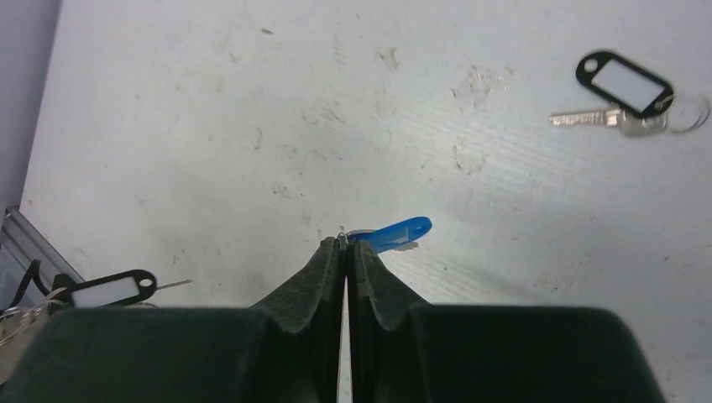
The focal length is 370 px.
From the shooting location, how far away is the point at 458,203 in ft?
0.766

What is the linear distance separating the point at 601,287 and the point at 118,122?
0.489 metres

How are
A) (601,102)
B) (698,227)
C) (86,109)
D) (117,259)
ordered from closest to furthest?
1. (698,227)
2. (601,102)
3. (117,259)
4. (86,109)

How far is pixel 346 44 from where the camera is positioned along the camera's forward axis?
0.908 feet

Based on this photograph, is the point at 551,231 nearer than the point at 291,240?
Yes

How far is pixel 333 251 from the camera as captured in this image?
4.94 inches

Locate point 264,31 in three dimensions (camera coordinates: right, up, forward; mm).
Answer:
(-78, 148, 317)

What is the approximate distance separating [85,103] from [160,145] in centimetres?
17.3

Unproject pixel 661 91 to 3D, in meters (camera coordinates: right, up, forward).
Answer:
(0.156, 0.055, 0.183)

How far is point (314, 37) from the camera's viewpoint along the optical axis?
29.1 cm

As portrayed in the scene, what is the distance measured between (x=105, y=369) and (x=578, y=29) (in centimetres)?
25.3

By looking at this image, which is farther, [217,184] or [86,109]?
[86,109]

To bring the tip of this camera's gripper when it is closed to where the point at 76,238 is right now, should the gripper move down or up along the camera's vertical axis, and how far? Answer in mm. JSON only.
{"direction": "down", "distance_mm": 31}

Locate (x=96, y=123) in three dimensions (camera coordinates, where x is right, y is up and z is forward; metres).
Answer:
(-0.320, 0.096, 0.448)

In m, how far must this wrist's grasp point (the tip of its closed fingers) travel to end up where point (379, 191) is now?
0.116

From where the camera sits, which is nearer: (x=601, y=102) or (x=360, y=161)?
(x=601, y=102)

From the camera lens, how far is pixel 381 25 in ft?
0.863

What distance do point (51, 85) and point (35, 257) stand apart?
0.244m

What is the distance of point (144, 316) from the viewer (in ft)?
0.108

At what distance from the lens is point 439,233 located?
0.783 feet

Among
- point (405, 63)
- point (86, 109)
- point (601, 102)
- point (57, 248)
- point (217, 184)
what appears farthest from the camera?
point (57, 248)

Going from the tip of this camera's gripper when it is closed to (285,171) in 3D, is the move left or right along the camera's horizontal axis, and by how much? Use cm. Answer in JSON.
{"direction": "left", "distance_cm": 5.3}

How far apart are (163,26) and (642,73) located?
42.5 cm

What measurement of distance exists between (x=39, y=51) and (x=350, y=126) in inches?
20.67

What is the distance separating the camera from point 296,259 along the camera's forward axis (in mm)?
294

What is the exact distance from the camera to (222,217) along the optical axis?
337mm

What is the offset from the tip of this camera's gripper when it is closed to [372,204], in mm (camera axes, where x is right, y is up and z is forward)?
(17, 16, 114)
